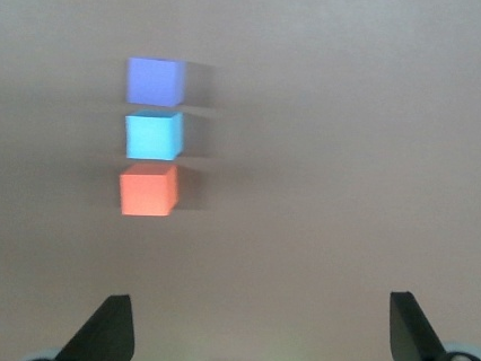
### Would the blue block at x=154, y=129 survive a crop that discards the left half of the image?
no

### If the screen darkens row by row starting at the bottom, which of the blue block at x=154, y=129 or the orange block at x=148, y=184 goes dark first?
the orange block

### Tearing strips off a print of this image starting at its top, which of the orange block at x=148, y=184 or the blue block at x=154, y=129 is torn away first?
the blue block

